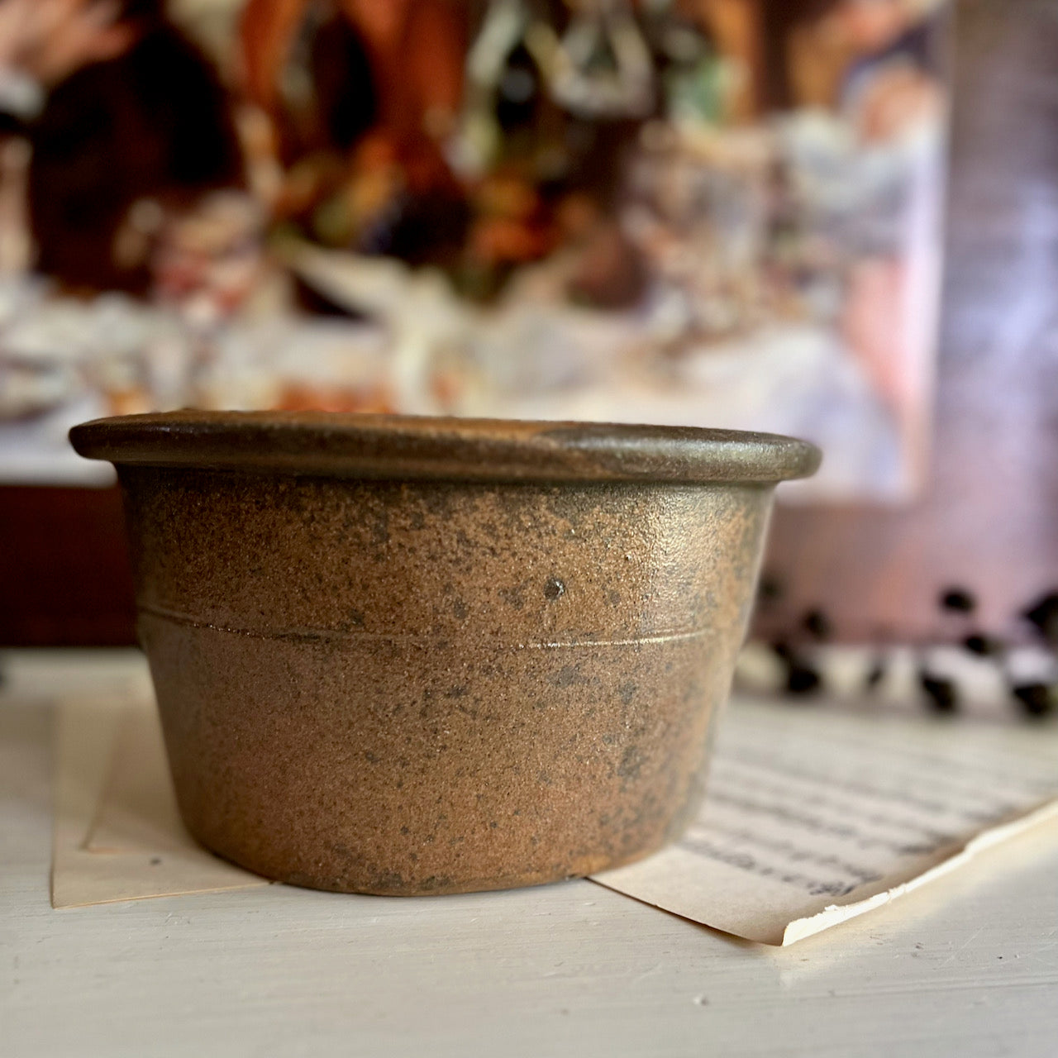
Query: If I'm looking through this camera, how far away is the aged paper sheet seen at [121, 812] in centimeters?
Result: 35.3
Query: If I'm looking through this camera, how far away is the stoneware crock seen at [436, 634] in centimeters?
Result: 28.5
Query: If I'm looking through this camera, how far away is the flared lip of crock seen at [440, 448] in centimeters?
Result: 26.7
Query: If I'm looking through this camera, how far away is the point at [291, 632] in centimeters?
Result: 28.9
Query: If I'm looking through this camera, how far away is the point at [612, 638] in centimeters?
Result: 29.4
Query: If I'm looking through this camera, how far away is the point at [389, 530] in centimeters?
Result: 27.9
Query: What's the camera's distance to the point at [261, 574] in centimeters?
Result: 28.9
Query: How far would I have to move to get from the aged paper sheet seen at [121, 812] to the flared lip of crock seen at [440, 448] in a straight line in centimeters?
Result: 14.3
